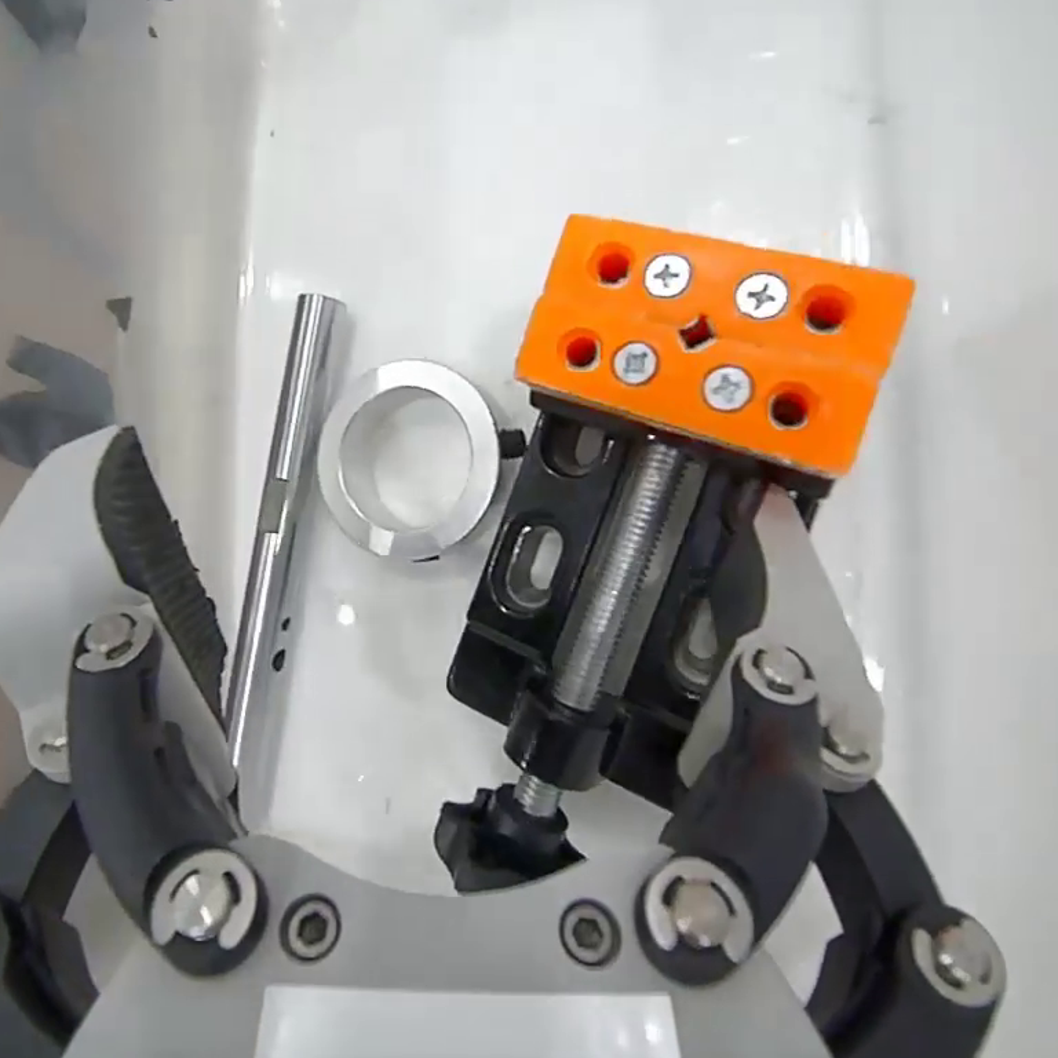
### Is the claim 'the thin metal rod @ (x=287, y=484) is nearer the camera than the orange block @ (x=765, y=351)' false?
yes

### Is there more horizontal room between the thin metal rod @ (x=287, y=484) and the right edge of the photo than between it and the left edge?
yes

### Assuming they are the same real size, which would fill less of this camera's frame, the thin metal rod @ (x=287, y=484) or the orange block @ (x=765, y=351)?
the thin metal rod

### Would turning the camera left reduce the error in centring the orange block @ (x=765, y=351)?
no

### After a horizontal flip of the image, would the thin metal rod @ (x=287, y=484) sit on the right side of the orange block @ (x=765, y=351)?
yes

